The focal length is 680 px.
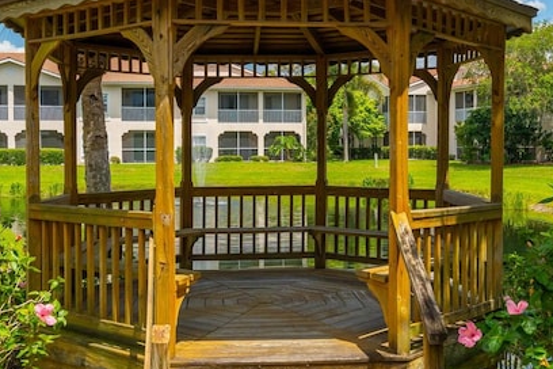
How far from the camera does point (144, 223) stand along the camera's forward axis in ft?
17.3

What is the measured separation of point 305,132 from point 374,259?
38775 millimetres

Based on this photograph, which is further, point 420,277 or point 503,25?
point 503,25

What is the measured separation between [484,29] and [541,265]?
310 centimetres

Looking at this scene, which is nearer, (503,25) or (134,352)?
(134,352)

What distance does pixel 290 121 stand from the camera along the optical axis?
1811 inches

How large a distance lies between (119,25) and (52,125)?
39494 millimetres

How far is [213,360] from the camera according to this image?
5.11 m

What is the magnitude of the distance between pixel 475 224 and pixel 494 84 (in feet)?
4.76

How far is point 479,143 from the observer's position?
38.7 meters

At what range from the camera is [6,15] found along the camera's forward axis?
595cm

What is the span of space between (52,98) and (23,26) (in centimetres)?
3930

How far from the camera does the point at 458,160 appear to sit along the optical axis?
43536 mm

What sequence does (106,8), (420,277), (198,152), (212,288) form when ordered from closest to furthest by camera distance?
(420,277) < (106,8) < (212,288) < (198,152)

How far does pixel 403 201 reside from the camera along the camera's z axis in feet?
17.5

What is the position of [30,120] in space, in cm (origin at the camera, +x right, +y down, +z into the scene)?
(-227, -60, 625)

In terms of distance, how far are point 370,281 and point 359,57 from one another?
4201 millimetres

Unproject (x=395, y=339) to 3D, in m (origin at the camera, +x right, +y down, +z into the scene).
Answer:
(0.91, 1.19, 5.24)

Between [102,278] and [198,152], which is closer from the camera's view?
[102,278]

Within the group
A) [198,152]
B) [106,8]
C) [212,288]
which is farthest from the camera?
[198,152]

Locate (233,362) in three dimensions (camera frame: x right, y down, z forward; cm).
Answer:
(-32, 132, 508)

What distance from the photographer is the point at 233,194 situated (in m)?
9.28

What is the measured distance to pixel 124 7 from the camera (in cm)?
534
